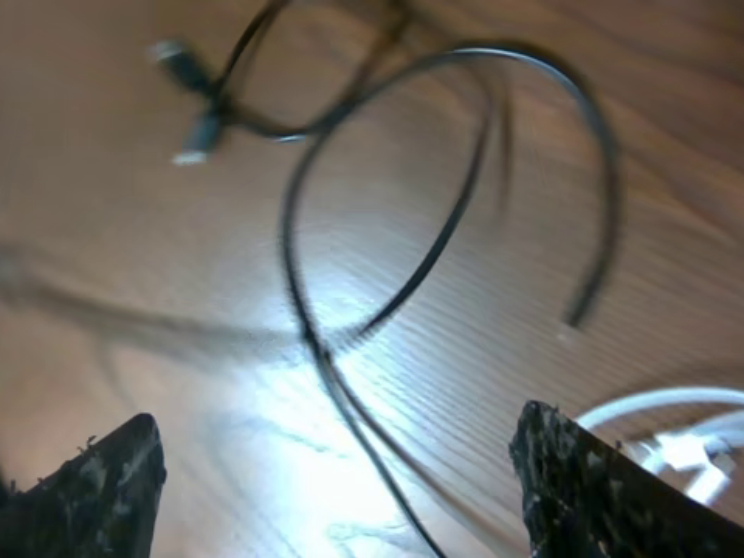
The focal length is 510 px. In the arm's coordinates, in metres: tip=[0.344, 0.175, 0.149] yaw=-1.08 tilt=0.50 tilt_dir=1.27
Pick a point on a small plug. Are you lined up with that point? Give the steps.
Small plug: at (172, 56)
Going straight down, the gripper lands at: (446, 324)
Error right in the image ≈ -0.153 m
Error up in the image ≈ 0.143 m
Image right, in the arm's axes = (cos(yaw), sin(yaw)) = (cos(-1.08), sin(-1.08)) = (0.471, -0.882)
Image up, in the arm's axes = (-sin(yaw), cos(yaw)) = (0.882, 0.471)
Move = error right × image right + error up × image up = -0.153 × (0.471, -0.882) + 0.143 × (0.882, 0.471) = (0.054, 0.202) m
Target = tip + move = (0.344, 0.175) + (0.054, 0.202) = (0.398, 0.377) m
Length of the move = √(0.054² + 0.202²) = 0.209 m
Lined up (within 0.02 m)? 0.209 ≥ 0.02, so no
